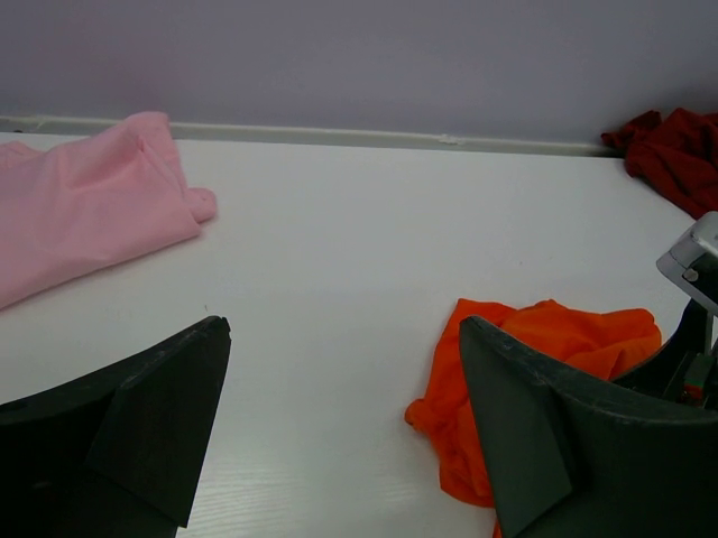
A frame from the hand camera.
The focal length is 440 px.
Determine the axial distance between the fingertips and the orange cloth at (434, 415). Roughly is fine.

7 centimeters forward.

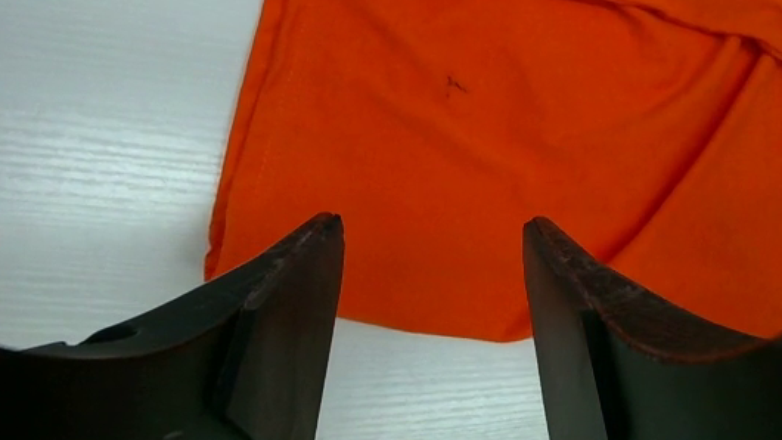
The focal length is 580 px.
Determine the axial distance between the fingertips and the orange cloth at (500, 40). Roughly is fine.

18 centimeters forward.

